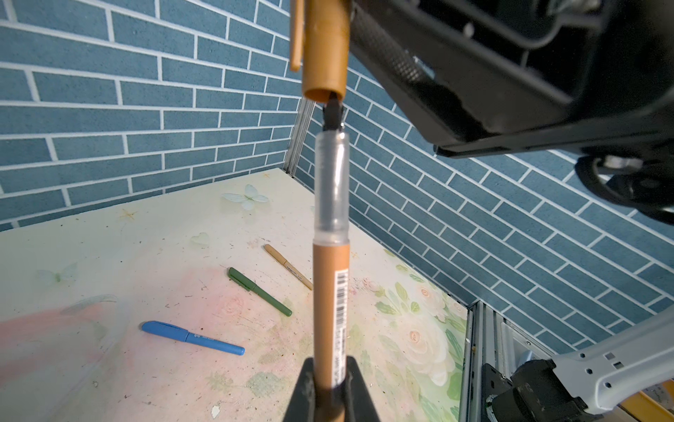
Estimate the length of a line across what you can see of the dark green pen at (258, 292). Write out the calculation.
True size ≈ 13.7 cm
Opposite edges: (228, 270), (290, 315)
Size in pixels = √((290 − 228)² + (315 − 270)²) = 77 px
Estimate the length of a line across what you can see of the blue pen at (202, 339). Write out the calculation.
True size ≈ 14.3 cm
Opposite edges: (142, 324), (244, 351)
Size in pixels = √((244 − 142)² + (351 − 324)²) = 106 px
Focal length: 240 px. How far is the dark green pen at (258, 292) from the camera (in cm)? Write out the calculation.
Distance = focal length × true size / size in pixels = 240 × 13.7 / 77 = 42.7 cm
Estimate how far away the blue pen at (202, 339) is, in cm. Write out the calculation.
Distance = focal length × true size / size in pixels = 240 × 14.3 / 106 = 32.4 cm
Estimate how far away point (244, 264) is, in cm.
47.0
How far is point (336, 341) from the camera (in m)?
0.08
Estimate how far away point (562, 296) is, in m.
0.58
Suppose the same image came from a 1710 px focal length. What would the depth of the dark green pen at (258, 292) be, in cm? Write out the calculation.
Distance = focal length × true size / size in pixels = 1710 × 13.7 / 77 = 304.2 cm
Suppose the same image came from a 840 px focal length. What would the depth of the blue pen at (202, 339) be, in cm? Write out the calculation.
Distance = focal length × true size / size in pixels = 840 × 14.3 / 106 = 113.3 cm
